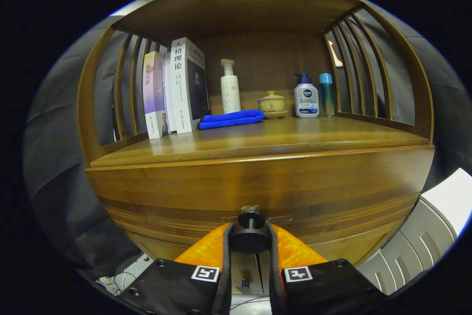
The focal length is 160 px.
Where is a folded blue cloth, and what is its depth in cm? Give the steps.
Pixel: (230, 118)
Edge pixels: (199, 123), (264, 114)
Apparent size = √((264 - 199)² + (123 - 114)²) = 66 px
Real size ≈ 13.2 cm
Distance = focal length · real size / apparent size = 160 · 13.2 / 66 = 32.0 cm
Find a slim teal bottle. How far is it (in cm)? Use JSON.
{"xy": [326, 94], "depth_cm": 33.9}
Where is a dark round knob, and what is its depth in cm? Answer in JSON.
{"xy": [251, 233], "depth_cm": 11.6}
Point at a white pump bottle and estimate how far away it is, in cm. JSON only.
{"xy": [229, 87], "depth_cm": 32.6}
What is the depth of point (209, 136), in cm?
21.2
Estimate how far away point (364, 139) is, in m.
0.139
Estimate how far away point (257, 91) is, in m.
0.425
